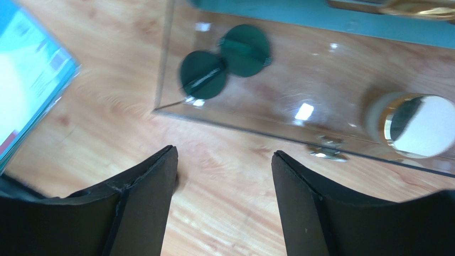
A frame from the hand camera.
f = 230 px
If I slice the image with a vertical cut through the gripper, which piece, right or left, would contain the gold latch?
Answer:
Right
After turning the image 90 degrees clockwise, is the gold-rimmed compact below or above the gold latch?
Answer:
Below
